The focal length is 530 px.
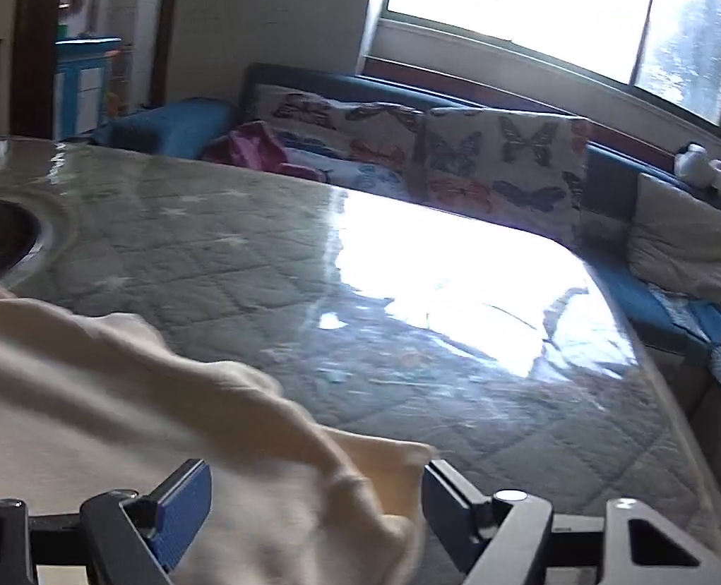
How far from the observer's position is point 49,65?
2.121m

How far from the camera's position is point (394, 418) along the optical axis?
0.262m

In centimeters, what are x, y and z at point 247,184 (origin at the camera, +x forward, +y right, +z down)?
(55.4, -12.1, -11.9)

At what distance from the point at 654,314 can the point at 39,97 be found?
9.159ft

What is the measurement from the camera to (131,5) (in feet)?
11.552

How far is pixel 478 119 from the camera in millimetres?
1751

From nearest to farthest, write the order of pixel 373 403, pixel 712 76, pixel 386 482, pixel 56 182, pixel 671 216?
pixel 386 482 → pixel 373 403 → pixel 56 182 → pixel 671 216 → pixel 712 76

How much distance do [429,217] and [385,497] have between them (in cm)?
41.6

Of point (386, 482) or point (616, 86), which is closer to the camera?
point (386, 482)

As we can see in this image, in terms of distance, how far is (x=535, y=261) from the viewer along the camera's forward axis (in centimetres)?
53.1

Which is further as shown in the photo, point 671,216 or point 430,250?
point 671,216

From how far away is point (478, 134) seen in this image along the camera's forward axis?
1.758 meters

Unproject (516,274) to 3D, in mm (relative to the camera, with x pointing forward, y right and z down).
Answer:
(482, 147, -18)

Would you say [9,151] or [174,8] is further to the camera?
[174,8]

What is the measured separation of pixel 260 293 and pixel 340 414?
12.4 centimetres

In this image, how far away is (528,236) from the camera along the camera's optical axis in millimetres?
604

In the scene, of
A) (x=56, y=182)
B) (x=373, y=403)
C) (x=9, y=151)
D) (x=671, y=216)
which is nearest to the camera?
(x=373, y=403)

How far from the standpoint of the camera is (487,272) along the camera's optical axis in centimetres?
47.1

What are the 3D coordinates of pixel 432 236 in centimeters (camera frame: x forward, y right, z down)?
(51.7, 7.2, -5.6)

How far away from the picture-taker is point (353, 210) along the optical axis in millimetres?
540

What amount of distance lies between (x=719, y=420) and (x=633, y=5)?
2211 millimetres

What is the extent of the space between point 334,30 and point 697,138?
2.040m

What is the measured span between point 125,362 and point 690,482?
0.323 meters
